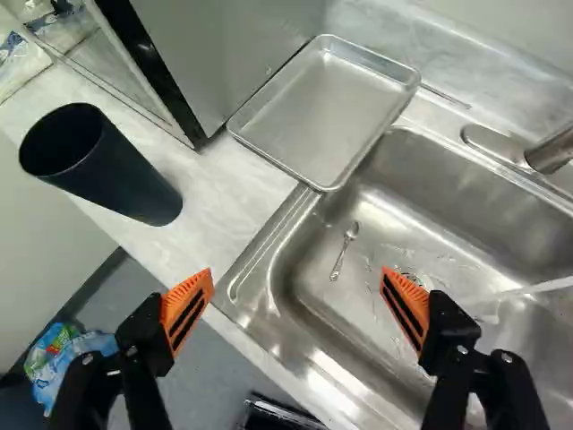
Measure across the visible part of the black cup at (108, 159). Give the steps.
Physical size: about 8.1 cm
Endpoints: (91, 201), (120, 133)
Size in the image = sqrt((120 - 91)^2 + (201 - 133)^2) = 74 px
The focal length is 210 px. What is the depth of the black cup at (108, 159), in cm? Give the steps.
Distance = focal length * physical size / size in the image = 210 * 8.1 / 74 = 23.0 cm
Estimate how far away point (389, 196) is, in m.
0.544
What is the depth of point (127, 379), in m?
0.092
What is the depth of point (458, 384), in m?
0.088
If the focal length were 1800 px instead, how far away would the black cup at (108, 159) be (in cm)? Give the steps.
Distance = focal length * physical size / size in the image = 1800 * 8.1 / 74 = 197.0 cm
